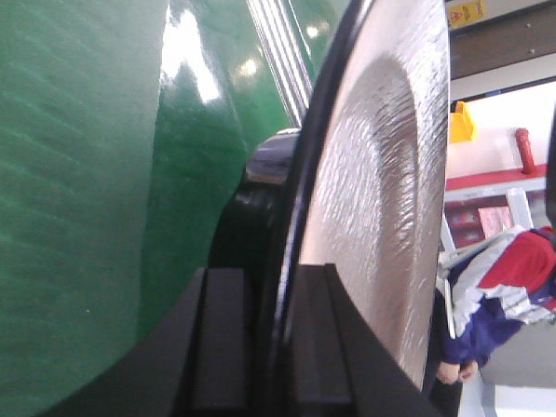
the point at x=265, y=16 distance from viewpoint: 0.63 m
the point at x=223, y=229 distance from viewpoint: 0.14 m
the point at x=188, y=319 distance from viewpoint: 0.09 m
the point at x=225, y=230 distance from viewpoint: 0.14 m
